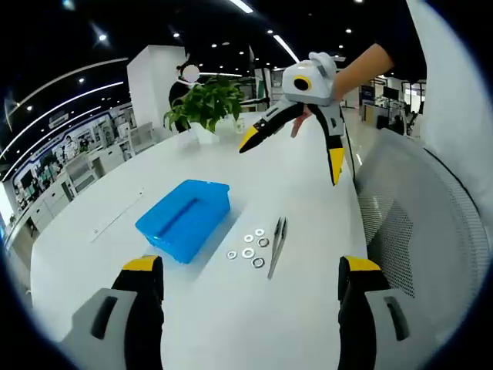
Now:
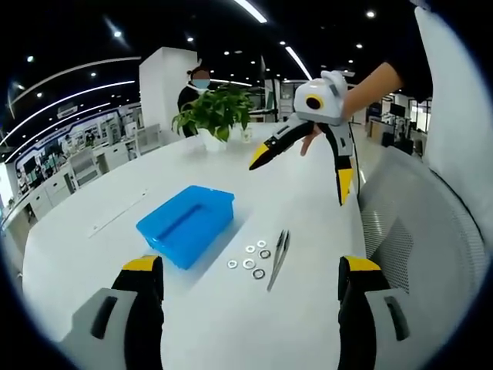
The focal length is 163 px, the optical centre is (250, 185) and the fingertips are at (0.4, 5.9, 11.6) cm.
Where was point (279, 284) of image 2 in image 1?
[279, 272]
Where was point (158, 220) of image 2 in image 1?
[156, 217]
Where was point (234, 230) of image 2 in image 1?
[232, 221]
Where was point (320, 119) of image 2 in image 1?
[309, 100]
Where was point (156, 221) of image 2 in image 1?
[155, 218]
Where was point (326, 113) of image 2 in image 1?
[315, 94]
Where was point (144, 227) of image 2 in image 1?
[143, 225]
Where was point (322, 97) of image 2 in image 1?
[310, 78]
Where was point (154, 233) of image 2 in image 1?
[153, 230]
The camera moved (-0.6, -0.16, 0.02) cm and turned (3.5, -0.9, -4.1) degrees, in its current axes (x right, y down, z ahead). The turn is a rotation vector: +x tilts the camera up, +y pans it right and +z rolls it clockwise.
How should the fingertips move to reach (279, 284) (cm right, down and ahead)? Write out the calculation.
Match in image 1: (279, 272)
Lens distortion: too large to triangulate
Depth by eye ≈ 19.1 cm
Right of the camera ≈ 4.1 cm
Down from the camera ≈ 13.7 cm
From the fingertips = (right, down, depth) − fingertips = (4.1, 13.7, 19.1) − (0.4, 5.9, 11.6) = (3.7, 7.8, 7.5) cm
Would the fingertips close on that exact spot? no
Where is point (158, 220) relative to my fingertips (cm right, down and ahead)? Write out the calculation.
Match in image 1: (156, 217)
Lens distortion: too large to triangulate
Depth by eye ≈ 27.9 cm
Right of the camera ≈ -18.1 cm
Down from the camera ≈ 7.0 cm
From the fingertips = (right, down, depth) − fingertips = (-18.1, 7.0, 27.9) − (0.4, 5.9, 11.6) = (-18.5, 1.1, 16.3) cm
Would the fingertips close on that exact spot? no
